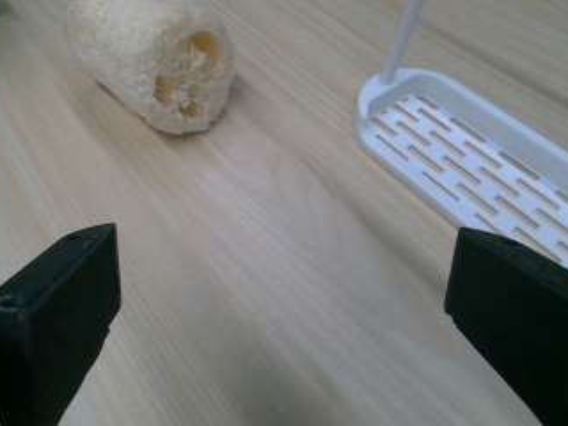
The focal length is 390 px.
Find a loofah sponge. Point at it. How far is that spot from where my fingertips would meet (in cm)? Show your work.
Where the fingertips would meet: at (274, 235), depth ≈ 11.2 cm
Loofah sponge: at (151, 48), depth ≈ 16.8 cm
Forward = object depth - fingertip depth = 16.8 - 11.2 = 5.6 cm
Right of the fingertips ≈ -4.9 cm
Down from the fingertips ≈ -7.8 cm
Total distance = sqrt(forward^2 + right^2 + down^2) = sqrt(5.6^2 + (-4.9)^2 + (-7.8)^2) = 10.8 cm
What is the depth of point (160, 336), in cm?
15.4
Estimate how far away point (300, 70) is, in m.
0.24
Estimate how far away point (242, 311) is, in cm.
15.9
